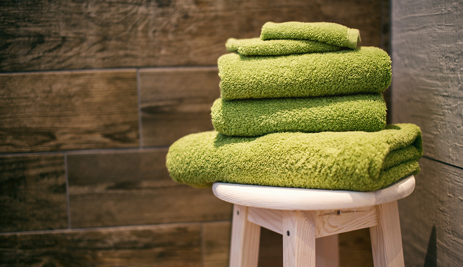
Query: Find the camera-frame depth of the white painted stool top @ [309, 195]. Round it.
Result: Somewhere near 51 cm.
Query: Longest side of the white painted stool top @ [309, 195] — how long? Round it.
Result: That's around 30 cm.
